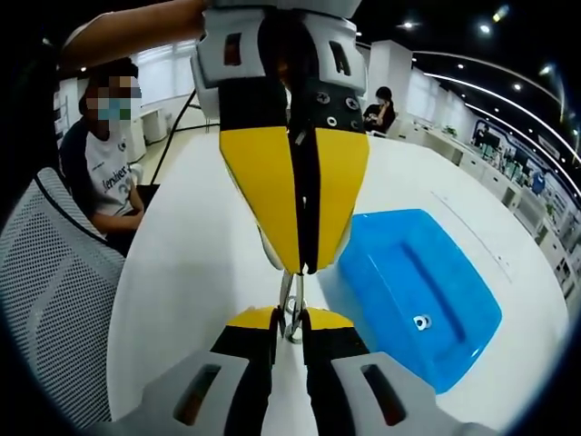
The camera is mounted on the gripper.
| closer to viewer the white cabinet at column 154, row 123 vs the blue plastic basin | the blue plastic basin |
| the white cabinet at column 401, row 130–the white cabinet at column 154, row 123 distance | 509.7 centimetres |
